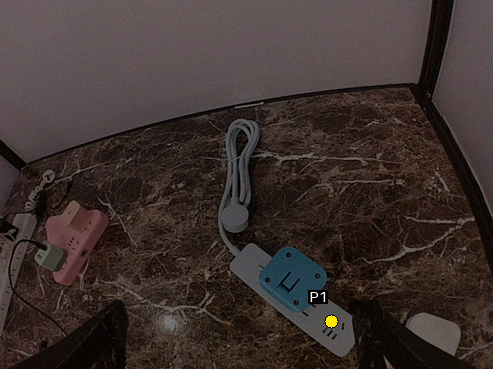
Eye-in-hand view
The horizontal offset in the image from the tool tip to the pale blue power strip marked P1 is 97 mm to the right.
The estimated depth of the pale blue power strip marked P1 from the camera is 243 mm.
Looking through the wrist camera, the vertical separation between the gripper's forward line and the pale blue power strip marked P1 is 149 mm down.
